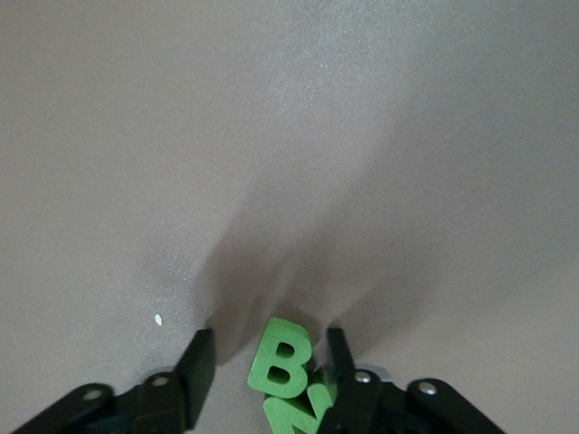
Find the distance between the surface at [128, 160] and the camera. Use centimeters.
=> 15.0 cm
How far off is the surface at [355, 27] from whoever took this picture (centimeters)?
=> 13.9 cm
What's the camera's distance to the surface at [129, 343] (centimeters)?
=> 16.1 cm
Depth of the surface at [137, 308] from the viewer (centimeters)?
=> 15.8 cm
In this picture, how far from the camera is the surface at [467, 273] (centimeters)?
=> 14.8 cm
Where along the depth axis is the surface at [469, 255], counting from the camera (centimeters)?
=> 14.7 cm
